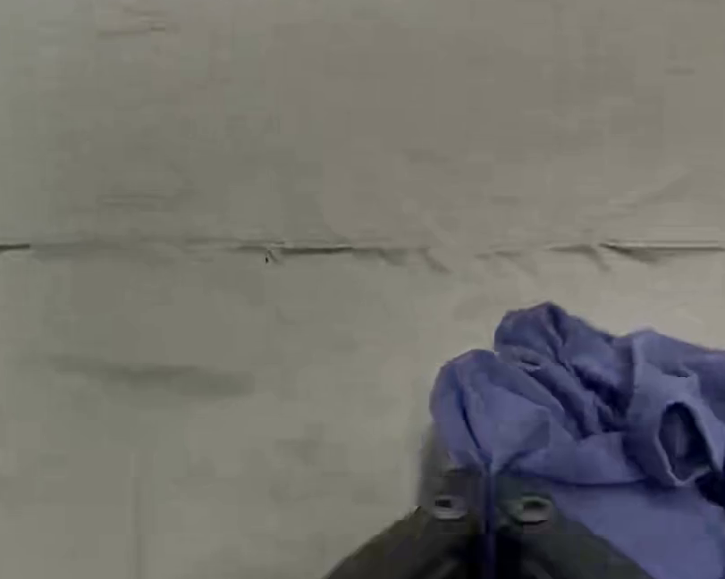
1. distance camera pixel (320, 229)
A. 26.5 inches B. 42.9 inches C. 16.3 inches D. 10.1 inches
D. 10.1 inches
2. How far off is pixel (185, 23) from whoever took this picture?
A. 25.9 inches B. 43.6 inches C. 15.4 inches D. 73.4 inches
C. 15.4 inches
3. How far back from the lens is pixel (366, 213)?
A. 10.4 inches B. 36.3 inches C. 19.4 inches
A. 10.4 inches
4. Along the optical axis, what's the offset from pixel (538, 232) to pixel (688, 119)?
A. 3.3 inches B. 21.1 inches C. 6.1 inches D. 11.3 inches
A. 3.3 inches
